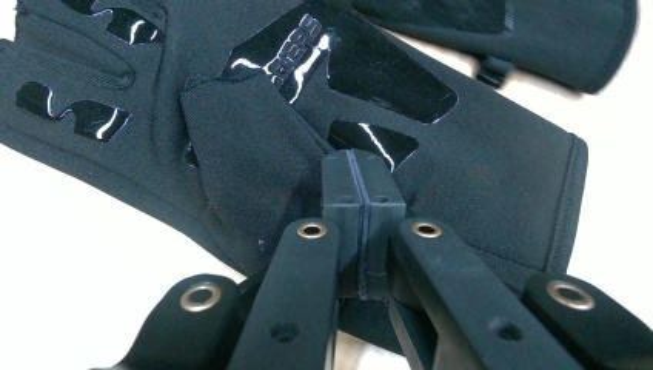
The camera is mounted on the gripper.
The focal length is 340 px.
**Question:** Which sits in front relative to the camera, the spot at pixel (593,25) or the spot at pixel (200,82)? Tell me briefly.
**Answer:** the spot at pixel (200,82)

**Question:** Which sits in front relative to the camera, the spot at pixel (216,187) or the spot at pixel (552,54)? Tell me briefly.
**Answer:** the spot at pixel (216,187)

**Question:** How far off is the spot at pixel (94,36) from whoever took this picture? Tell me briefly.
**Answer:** That's 13.5 centimeters.

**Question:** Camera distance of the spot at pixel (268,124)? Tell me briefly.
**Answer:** The camera is 12.7 centimeters from the spot at pixel (268,124).

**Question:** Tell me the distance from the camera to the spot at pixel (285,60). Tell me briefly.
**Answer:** It's 14.2 centimeters away.

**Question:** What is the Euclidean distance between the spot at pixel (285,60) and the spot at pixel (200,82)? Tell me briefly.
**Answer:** About 3.6 centimeters, straight-line.

